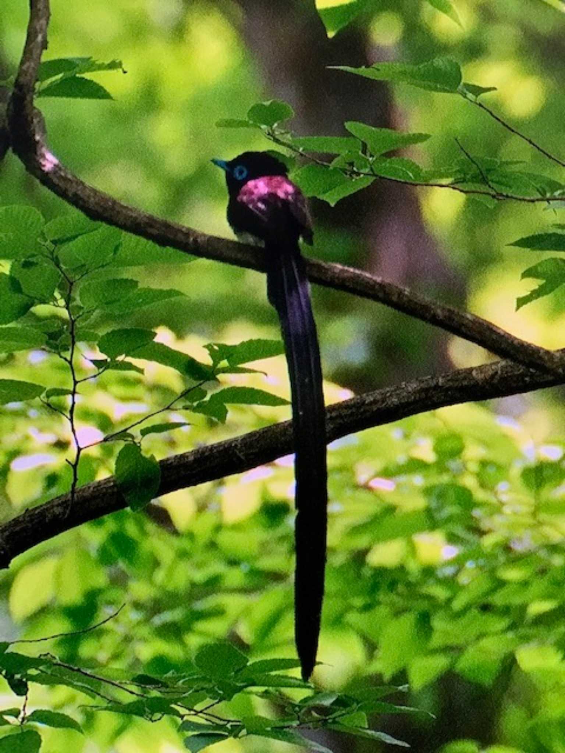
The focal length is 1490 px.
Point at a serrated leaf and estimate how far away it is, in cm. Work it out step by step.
Location: (414, 73)
Edge pixels: (331, 67), (460, 77)
Apparent size = sqrt((460 - 331)**2 + (77 - 67)**2) = 129 px
Real size ~ 8.4 cm
Depth = focal length * real size / apparent size = 1490 * 8.4 / 129 = 97.0 cm
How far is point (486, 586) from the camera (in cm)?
143.2
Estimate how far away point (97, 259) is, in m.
0.95
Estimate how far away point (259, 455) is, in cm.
100.1
